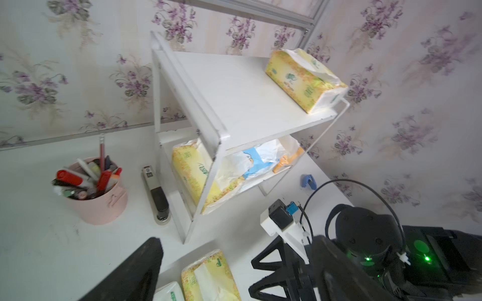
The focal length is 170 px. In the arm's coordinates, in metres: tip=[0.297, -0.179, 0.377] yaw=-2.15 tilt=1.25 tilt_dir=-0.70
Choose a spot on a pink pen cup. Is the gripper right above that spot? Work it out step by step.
Pink pen cup: at (99, 210)
Where the gripper would land: (179, 299)
Error right in the image ≈ -0.187 m
Error up in the image ≈ 0.120 m
Image right, in the arm's axes = (cos(yaw), sin(yaw)) = (cos(-2.15), sin(-2.15)) = (-0.547, -0.837)
Image up, in the arm's axes = (-sin(yaw), cos(yaw)) = (0.837, -0.547)
Move = error right · image right + error up · image up = -0.187 · (-0.547, -0.837) + 0.120 · (0.837, -0.547) = (0.203, 0.091) m
Target = tip + move = (0.297, -0.179) + (0.203, 0.091) = (0.500, -0.088) m
Length of the move = √(0.203² + 0.091²) = 0.222 m
Lined up (within 0.02 m)? 0.222 ≥ 0.02, so no
